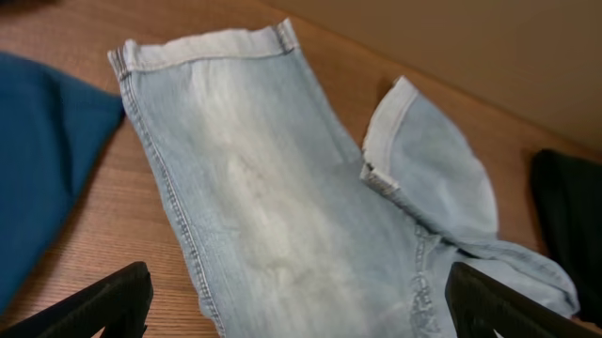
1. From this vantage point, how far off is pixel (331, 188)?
About 337mm
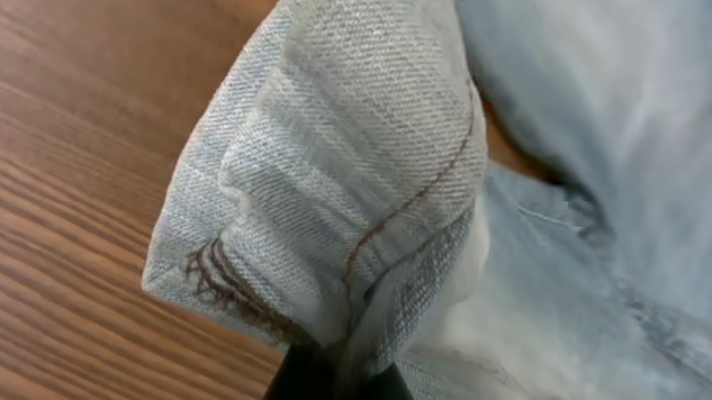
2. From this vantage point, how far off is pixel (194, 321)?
About 269mm
